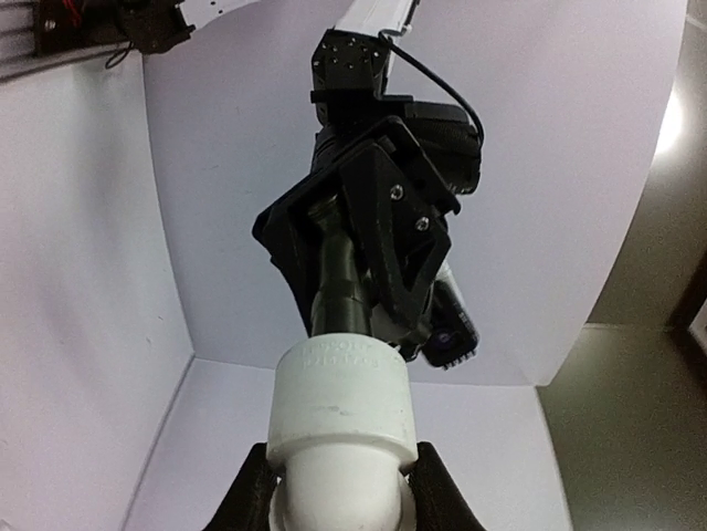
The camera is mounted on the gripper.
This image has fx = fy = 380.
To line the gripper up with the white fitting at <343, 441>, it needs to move 3 mm to the left.
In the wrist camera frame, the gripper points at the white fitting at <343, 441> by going up.
